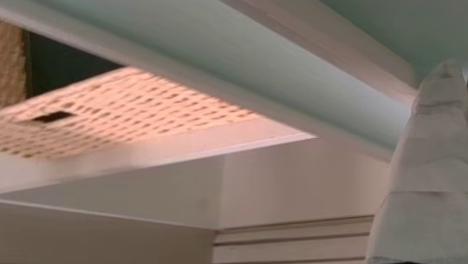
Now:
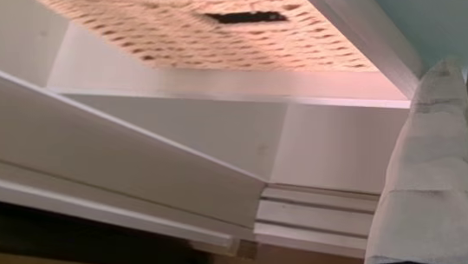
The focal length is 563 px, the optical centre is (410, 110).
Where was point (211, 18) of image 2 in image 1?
[33, 122]
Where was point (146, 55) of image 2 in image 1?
[24, 154]
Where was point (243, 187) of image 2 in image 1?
[194, 238]
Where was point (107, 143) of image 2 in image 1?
[46, 227]
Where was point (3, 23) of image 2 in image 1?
out of view
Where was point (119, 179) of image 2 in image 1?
[63, 255]
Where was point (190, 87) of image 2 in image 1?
[65, 171]
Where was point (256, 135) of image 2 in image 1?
[194, 191]
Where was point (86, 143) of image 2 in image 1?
[25, 231]
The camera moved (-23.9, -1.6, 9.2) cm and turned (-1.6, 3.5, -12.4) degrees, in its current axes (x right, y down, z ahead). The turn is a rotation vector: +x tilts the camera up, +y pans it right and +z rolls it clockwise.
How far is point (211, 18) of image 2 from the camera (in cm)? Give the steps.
Match in image 1: (33, 122)
Lens distortion: too large to triangulate
Depth by eye ~ 42.6 cm
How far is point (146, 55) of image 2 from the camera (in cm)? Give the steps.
Match in image 1: (24, 154)
Lens distortion: too large to triangulate
Depth by eye ~ 52.8 cm
